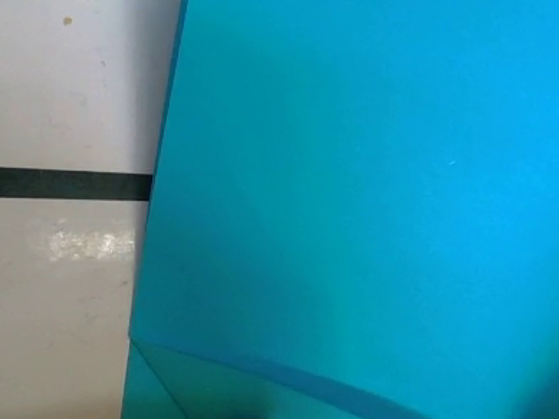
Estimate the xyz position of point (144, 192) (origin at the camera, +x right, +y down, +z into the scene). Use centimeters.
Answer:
(-2.0, -0.2, 8.4)

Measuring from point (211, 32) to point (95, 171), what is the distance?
27mm

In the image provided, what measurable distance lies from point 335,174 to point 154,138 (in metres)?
0.030

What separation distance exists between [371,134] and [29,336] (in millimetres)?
61

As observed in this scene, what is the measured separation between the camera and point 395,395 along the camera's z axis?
0.343ft

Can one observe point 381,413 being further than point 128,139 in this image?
Yes

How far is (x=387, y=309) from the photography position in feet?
0.333

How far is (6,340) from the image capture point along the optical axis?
7.3cm

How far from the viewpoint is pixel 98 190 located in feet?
0.262

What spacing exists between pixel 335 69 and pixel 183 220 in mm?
33

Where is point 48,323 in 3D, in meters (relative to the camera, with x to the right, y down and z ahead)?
(-0.032, 0.016, 0.076)

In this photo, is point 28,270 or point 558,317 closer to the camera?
point 28,270

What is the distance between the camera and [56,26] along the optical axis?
3.00 inches

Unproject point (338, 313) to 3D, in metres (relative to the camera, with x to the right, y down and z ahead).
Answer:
(0.010, 0.018, 0.098)

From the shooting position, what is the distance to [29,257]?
0.245ft

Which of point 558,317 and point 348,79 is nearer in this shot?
point 348,79

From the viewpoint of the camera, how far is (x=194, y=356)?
8.8 centimetres

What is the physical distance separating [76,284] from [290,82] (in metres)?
0.044

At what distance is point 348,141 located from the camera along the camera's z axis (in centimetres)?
9.4

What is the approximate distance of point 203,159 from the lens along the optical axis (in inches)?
3.38
